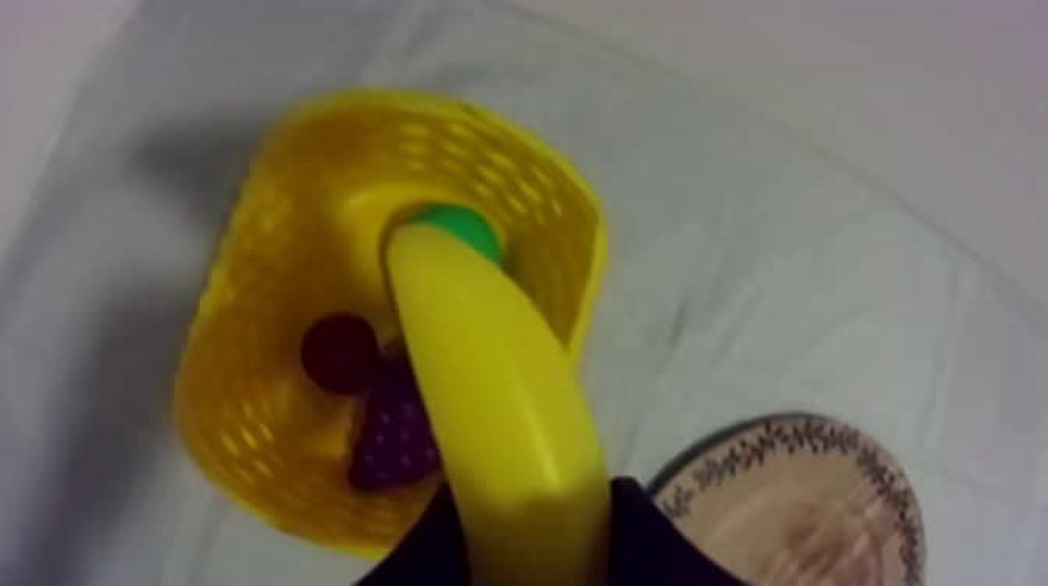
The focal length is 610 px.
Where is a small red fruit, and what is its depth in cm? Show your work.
Position in the image: (336, 349)
Edges: (327, 390), (352, 316)
Size in the image = √((352 - 327)² + (390 - 316)²) = 78 px
Real size ≈ 4.9 cm
Depth = focal length · real size / size in the image = 610 · 4.9 / 78 = 38.3 cm
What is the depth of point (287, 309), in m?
0.36
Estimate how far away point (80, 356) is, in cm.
36.1
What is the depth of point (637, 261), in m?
0.45
